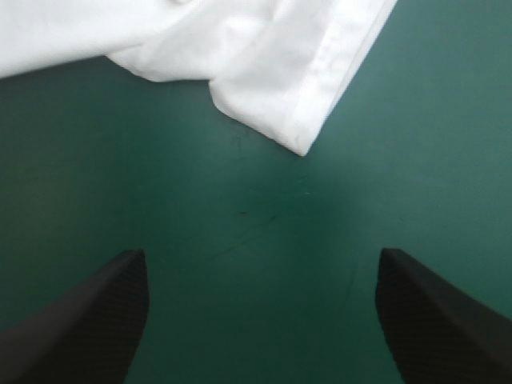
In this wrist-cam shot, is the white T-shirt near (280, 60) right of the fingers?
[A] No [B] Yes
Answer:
[B]
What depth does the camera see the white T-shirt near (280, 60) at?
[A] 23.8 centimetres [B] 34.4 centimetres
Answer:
[A]
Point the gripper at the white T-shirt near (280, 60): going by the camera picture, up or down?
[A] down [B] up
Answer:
[B]
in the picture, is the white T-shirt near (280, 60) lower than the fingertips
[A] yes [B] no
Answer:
[B]
